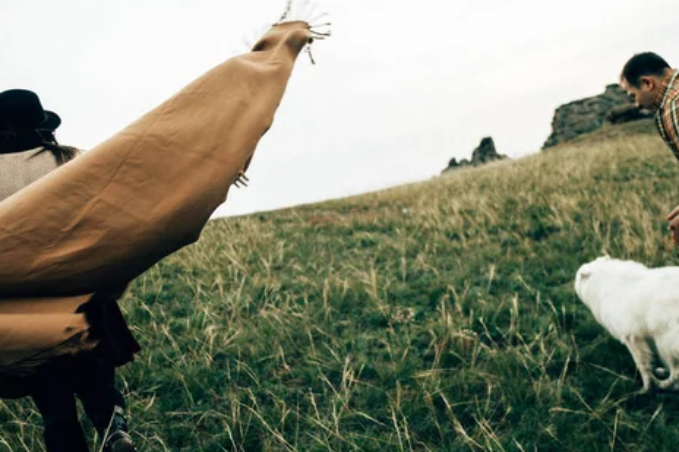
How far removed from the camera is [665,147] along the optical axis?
10.9m

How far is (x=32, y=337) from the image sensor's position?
1.62m

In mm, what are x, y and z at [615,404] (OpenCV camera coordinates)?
(1791, 1156, 2708)

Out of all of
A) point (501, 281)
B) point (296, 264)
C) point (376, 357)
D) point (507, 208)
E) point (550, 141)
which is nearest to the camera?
point (376, 357)

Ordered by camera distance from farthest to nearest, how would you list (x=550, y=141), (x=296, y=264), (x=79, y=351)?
1. (x=550, y=141)
2. (x=296, y=264)
3. (x=79, y=351)

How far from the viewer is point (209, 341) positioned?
4.10 m

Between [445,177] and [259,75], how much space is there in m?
15.7

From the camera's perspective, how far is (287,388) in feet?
11.2

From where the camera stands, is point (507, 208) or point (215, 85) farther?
point (507, 208)

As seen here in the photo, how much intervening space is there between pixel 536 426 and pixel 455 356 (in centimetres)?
89

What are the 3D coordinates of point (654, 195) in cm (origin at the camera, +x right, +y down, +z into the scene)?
(526, -52, 680)

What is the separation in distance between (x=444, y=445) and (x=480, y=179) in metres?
9.88

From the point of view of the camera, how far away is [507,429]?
2.68 m

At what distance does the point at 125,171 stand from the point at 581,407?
123 inches

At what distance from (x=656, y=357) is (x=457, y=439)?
2.12 meters

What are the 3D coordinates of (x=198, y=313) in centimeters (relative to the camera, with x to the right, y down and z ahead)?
(-160, 99, 474)

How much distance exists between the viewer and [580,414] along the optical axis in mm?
2761

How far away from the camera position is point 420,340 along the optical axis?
3.90 metres

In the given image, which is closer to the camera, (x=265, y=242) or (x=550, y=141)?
(x=265, y=242)

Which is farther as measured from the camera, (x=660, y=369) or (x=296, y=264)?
(x=296, y=264)

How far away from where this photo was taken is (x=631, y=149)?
11.3 meters

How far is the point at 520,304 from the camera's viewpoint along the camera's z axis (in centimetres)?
429

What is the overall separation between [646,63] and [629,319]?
1.81 meters
